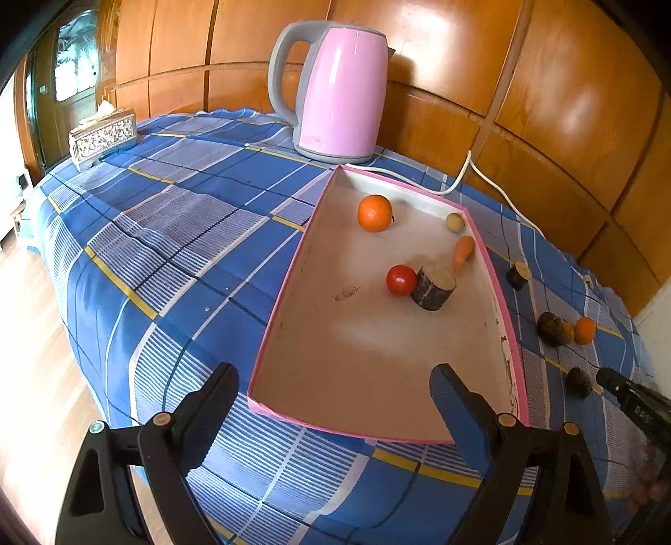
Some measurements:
<question>Along the horizontal axis of the image, is the pink kettle left or right of the pink-rimmed tray at x=509, y=338?</question>
<answer>Left</answer>
<question>Which way must the small carrot move to reach the pink kettle, left or right?</question>
<answer>Left</answer>
<question>To head to the pink kettle, should the pink-rimmed tray at x=509, y=338 move down or up in the image?</question>
<answer>Up</answer>
<question>Does the red tomato at x=401, y=279 stay within the width that fits between gripper fingers opened to 0.4 in?</question>
<answer>Nope</answer>
<question>From where the camera sits, is the pink-rimmed tray at x=509, y=338 farther or closer than the beige ball?</question>
<answer>Closer</answer>
